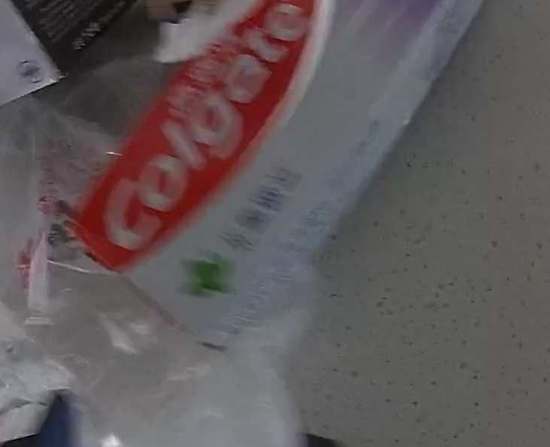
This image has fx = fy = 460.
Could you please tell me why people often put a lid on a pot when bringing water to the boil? A lid keeps heat and steam in, so the water boils faster.
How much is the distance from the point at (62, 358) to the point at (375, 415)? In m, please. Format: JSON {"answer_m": 0.107}
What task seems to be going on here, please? The gripper seems to be picking up or sorting discarded packaging and plastic.
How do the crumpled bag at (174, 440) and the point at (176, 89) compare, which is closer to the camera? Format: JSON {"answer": "point at (176, 89)"}
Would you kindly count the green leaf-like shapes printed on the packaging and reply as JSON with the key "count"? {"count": 1}
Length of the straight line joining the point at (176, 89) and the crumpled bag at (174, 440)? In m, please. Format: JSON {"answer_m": 0.101}
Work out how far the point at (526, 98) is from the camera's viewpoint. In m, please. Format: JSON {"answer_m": 0.129}
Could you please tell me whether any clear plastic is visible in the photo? Yes, there is.
